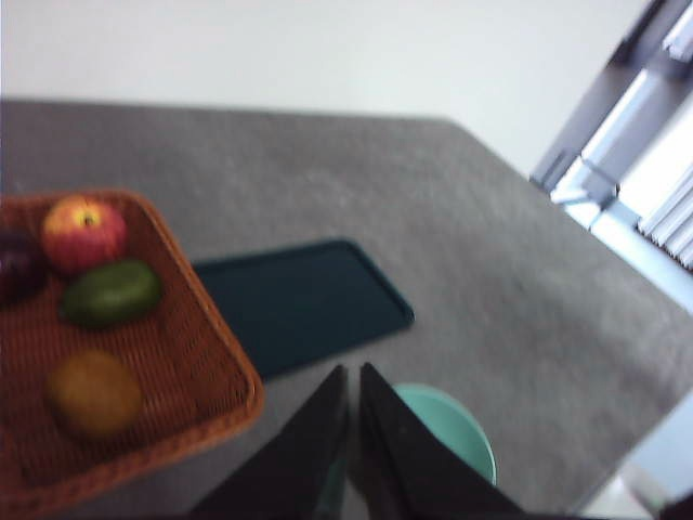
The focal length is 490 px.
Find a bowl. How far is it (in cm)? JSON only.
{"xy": [449, 427], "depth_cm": 47.3}
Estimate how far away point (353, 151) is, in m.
0.927
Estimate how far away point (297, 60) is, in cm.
88.4
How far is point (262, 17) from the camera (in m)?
0.789
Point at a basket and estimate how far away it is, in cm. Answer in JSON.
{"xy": [218, 356], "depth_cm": 41.2}
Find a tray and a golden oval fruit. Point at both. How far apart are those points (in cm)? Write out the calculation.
Tray: pixel (292, 304), depth ~ 55.9 cm
Golden oval fruit: pixel (94, 393), depth ~ 35.0 cm
Offset across the image ~ 12.2 cm
Depth offset = 55.9 - 35.0 = 20.9 cm
Straight-line distance = sqrt(offset across the image**2 + depth offset**2) = sqrt(12.2**2 + 20.9**2) = 24.2 cm
